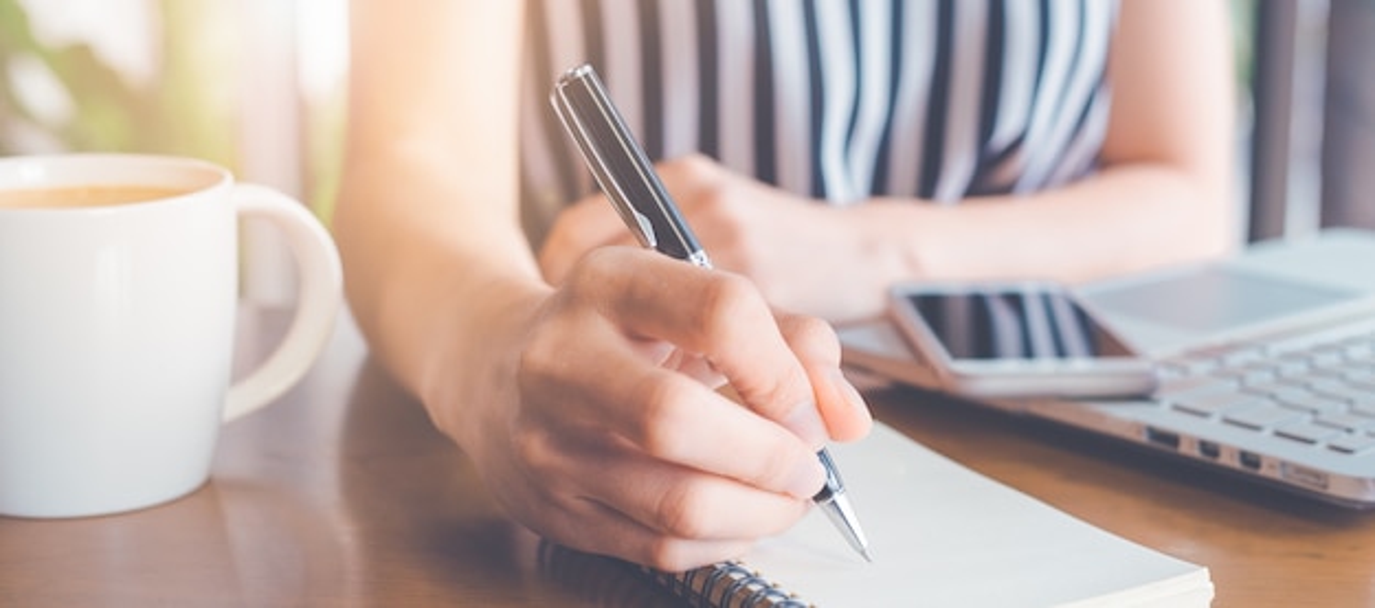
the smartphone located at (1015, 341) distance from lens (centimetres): 102.8
